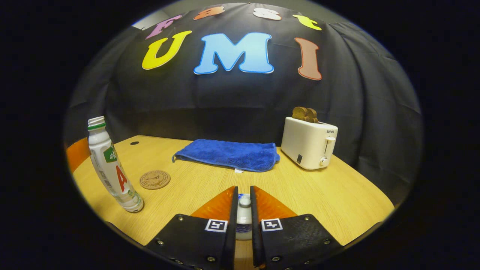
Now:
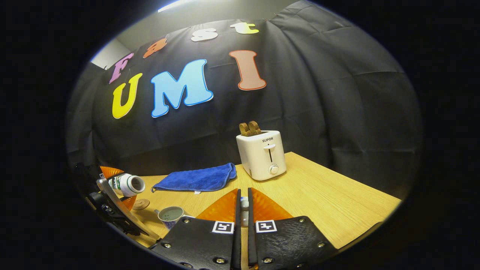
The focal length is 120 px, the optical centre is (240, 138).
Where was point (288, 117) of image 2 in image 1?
[331, 115]
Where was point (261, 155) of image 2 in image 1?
[321, 144]
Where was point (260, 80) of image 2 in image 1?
[317, 72]
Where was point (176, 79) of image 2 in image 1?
[234, 43]
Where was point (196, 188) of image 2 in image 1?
[239, 165]
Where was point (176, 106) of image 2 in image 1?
[228, 68]
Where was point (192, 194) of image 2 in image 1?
[231, 172]
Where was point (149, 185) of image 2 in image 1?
[167, 150]
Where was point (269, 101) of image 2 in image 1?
[320, 95]
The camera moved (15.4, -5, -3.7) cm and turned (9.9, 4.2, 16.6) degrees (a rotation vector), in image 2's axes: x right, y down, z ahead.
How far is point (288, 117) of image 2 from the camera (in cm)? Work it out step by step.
In image 1: (331, 115)
Lens distortion: too large to triangulate
Depth by eye ≈ 62.0 cm
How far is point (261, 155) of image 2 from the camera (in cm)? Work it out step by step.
In image 1: (321, 144)
Lens distortion: too large to triangulate
Depth by eye ≈ 34.9 cm
